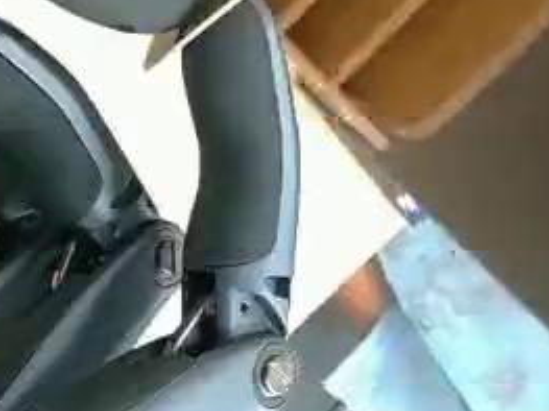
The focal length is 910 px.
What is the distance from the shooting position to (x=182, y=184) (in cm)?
46.3

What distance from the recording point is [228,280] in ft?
0.448

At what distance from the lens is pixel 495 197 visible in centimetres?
35.8

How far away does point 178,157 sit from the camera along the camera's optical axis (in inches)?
17.55

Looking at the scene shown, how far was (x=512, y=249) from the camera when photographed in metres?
0.346

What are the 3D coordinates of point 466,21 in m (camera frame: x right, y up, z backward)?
(0.057, 0.055, -0.274)

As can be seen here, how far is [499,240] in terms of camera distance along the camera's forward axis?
350 millimetres

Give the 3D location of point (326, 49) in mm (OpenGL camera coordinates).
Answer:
(14, 45, -260)

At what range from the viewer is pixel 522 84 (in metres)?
0.374

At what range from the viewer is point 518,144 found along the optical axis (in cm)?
36.3

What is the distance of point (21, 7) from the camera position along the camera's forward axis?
331mm

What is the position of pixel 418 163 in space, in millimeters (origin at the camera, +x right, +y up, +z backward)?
(60, 18, -383)
